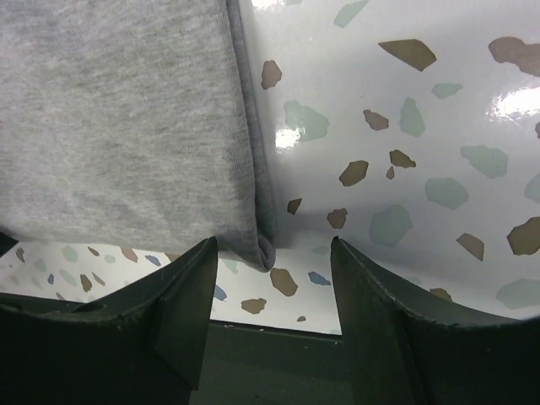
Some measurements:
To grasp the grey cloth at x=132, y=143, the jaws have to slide left.
